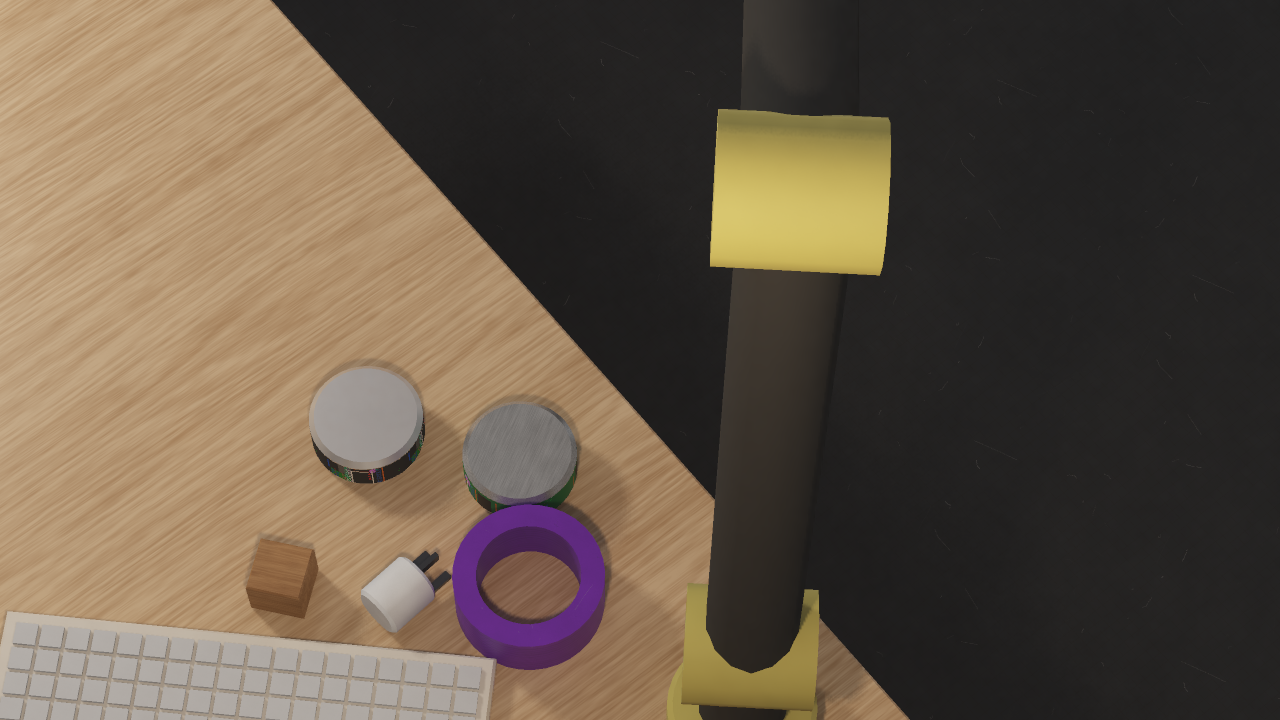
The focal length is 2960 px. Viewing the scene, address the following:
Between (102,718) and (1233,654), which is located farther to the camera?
(1233,654)

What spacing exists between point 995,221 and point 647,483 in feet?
3.56

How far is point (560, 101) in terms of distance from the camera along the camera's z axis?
3.27 meters

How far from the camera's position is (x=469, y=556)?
2.14 m

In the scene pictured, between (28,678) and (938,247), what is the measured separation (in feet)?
4.43

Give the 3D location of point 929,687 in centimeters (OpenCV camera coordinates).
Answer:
(29.0, 32.8, 297.0)

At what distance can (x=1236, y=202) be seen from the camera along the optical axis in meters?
3.22

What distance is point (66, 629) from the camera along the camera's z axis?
214.6 centimetres

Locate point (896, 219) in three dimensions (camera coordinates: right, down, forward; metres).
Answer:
(0.278, -0.152, 3.204)

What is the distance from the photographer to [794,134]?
59.42 inches

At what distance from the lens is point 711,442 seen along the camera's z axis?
3.08 metres

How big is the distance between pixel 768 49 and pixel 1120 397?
161.9cm

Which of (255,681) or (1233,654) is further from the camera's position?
(1233,654)

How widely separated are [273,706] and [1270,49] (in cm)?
164.1

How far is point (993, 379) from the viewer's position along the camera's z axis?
122.88 inches

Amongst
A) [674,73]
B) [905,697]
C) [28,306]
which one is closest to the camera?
[28,306]

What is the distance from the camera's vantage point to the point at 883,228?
1503 millimetres
